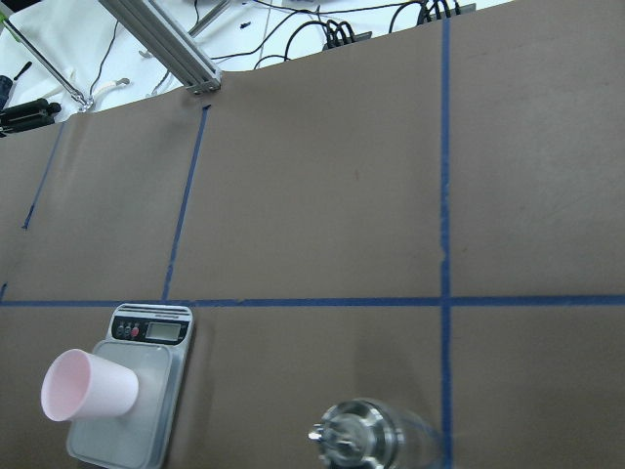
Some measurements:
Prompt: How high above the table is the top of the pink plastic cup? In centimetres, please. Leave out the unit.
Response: 11.6

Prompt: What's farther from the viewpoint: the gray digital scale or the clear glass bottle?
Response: gray digital scale

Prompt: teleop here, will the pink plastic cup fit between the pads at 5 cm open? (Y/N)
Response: N.

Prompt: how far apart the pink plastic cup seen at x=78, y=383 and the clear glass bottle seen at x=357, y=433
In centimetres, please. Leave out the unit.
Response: 38.4

